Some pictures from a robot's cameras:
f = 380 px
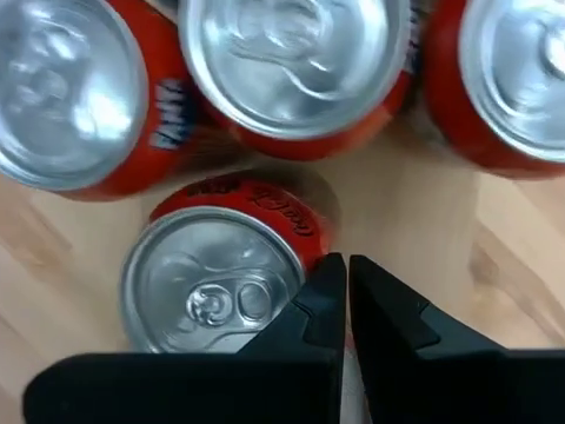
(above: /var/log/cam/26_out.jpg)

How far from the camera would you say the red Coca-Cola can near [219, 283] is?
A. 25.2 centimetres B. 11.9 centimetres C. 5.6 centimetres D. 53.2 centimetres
B
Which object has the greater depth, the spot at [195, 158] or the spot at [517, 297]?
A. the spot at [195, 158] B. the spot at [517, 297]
B
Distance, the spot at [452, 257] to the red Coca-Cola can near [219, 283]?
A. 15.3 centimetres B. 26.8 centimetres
A
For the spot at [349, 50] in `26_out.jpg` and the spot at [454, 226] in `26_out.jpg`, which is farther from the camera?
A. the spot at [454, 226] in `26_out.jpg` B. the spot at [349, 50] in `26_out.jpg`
A
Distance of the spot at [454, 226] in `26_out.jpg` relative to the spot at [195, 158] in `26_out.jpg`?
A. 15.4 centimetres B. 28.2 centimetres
A
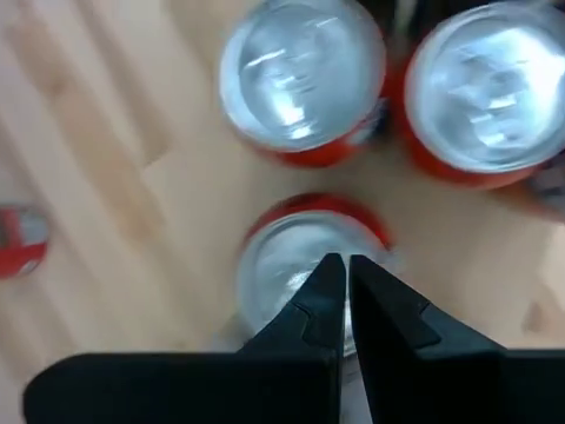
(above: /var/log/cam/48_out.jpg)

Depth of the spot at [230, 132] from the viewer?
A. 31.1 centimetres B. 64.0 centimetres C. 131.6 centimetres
A
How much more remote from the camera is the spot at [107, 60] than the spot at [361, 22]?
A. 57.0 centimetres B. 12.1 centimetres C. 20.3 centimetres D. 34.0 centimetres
C
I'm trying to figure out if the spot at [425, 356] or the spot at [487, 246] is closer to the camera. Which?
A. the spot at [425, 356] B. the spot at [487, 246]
A
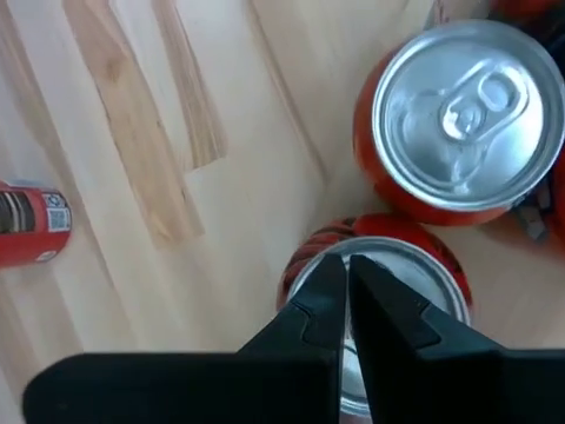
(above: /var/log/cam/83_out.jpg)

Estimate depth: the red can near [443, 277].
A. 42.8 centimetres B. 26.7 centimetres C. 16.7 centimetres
C
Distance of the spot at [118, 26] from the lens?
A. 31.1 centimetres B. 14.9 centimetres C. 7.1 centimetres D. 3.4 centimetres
A
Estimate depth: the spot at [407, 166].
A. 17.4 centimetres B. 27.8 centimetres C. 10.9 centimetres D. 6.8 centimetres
C
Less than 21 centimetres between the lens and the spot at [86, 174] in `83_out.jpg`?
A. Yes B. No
B
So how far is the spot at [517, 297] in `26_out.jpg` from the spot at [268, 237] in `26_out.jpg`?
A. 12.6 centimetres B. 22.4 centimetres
B
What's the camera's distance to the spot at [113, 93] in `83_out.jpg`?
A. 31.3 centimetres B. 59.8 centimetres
A
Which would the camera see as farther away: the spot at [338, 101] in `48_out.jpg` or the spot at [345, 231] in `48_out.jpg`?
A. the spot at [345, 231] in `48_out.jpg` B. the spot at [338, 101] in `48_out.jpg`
A
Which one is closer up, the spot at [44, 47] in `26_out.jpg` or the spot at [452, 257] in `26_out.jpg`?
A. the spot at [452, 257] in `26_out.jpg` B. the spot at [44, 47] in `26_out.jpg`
B
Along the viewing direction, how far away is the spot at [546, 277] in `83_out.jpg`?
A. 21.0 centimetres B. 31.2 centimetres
A
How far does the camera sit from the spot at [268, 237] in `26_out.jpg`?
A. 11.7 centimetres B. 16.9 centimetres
A
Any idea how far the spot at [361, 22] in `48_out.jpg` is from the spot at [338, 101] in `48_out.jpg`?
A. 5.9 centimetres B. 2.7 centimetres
B
